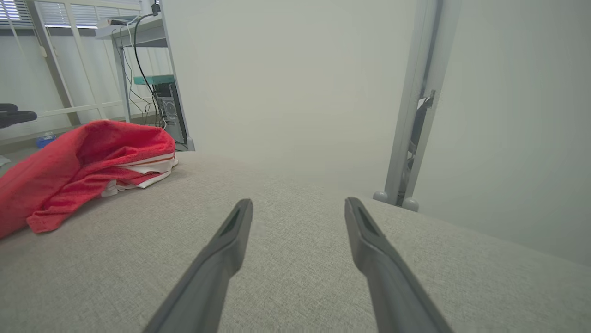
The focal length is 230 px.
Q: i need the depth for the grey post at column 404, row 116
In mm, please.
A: 514 mm
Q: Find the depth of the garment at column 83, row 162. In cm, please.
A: 31.0 cm
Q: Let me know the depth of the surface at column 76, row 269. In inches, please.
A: 8.4 in
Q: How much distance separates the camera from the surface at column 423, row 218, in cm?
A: 30.7 cm
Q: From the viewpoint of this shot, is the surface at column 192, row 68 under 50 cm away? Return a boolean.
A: false
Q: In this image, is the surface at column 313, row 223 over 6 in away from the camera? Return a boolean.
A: true
